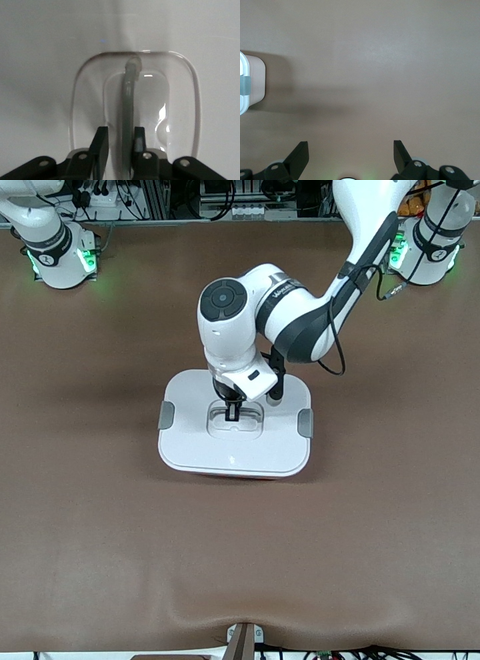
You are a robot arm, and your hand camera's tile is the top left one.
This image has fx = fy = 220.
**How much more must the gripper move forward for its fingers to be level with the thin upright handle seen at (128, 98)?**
1.3 centimetres.

